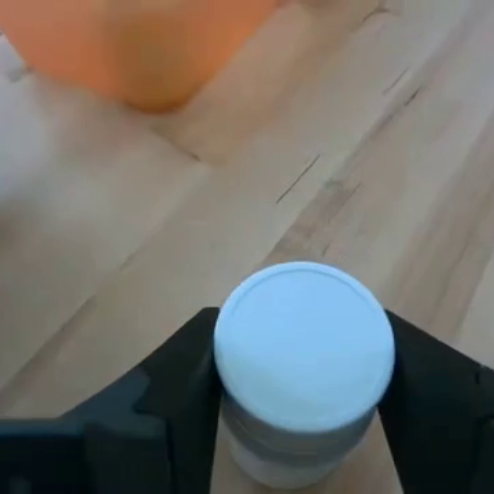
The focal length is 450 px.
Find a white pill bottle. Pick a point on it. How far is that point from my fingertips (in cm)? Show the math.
Where the fingertips would meet: pixel (296, 329), depth ~ 11.0 cm
White pill bottle: pixel (302, 360), depth ~ 8.7 cm
Forward = object depth - fingertip depth = 8.7 - 11.0 = -2.3 cm
Right of the fingertips ~ -0.1 cm
Down from the fingertips ~ 0.2 cm
Straight-line distance = sqrt(forward**2 + right**2 + down**2) = sqrt((-2.3)**2 + (-0.1)**2 + 0.2**2) = 2.3 cm
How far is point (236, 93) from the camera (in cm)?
23.3
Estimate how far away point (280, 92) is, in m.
0.232
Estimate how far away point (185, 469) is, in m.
0.071
